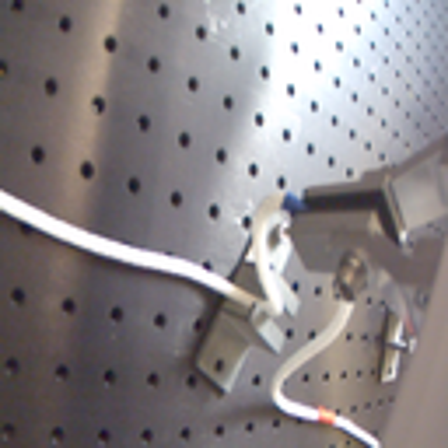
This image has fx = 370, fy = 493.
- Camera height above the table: 17 centimeters.
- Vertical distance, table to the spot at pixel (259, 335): 3 centimeters.
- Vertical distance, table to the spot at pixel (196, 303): 0 centimeters.
